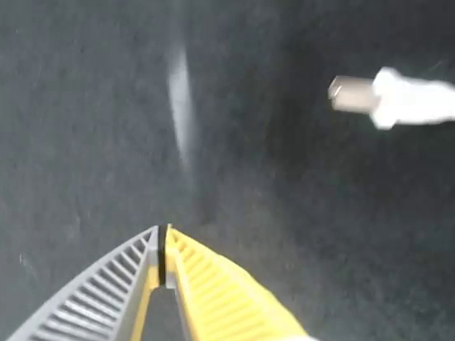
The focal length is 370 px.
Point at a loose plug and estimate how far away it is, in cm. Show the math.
Pixel: (397, 98)
Opposite edges: (391, 68), (391, 127)
Size in pixels = 127 - 68 = 59 px
Actual size ≈ 2.2 cm
Distance = focal length * actual size / size in pixels = 370 * 2.2 / 59 = 13.8 cm
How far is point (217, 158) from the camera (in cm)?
16.4
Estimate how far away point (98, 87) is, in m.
0.18
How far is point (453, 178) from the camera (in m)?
0.13
